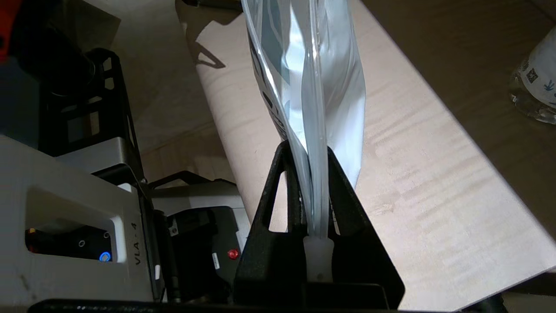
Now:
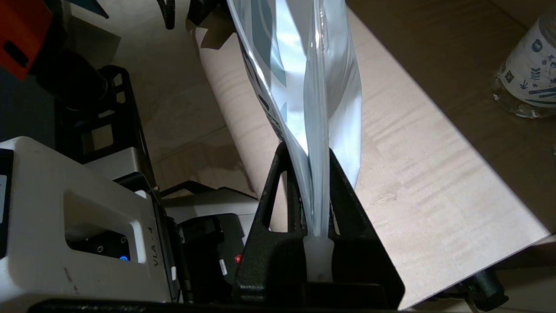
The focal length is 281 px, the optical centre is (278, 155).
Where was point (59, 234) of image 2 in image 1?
[17, 234]
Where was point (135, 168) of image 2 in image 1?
[121, 160]
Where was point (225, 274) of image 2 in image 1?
[217, 268]
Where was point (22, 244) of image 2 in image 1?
out of view
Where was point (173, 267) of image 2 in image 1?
[157, 265]
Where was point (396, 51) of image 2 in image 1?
[403, 43]
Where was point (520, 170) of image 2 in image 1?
[537, 184]
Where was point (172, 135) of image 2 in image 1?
[170, 122]
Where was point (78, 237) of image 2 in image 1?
[59, 229]
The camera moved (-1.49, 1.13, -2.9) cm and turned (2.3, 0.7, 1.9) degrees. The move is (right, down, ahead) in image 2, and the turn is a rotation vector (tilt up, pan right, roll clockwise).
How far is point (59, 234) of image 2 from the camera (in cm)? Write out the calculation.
In image 1: (17, 234)
Lens distortion: small
Without the rotation = (17, 234) rotated by (-2.3, -0.7, -1.9) degrees = (10, 256)
Shift in x = 10 - 59 = -49 px
Pixels from centre = 10 - 278 = -268 px
Depth = (focal length * move right - pixels from centre * move ahead) / shift = (281 * (-1.49) - (-268) * (-2.9)) / (-49) = (-418.69 - 777.2) / (-49) = -1195.89 / (-49) = 24.4 cm
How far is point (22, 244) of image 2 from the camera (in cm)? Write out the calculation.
In image 1: out of view, so can't triangulate
Depth: about 20.5 cm
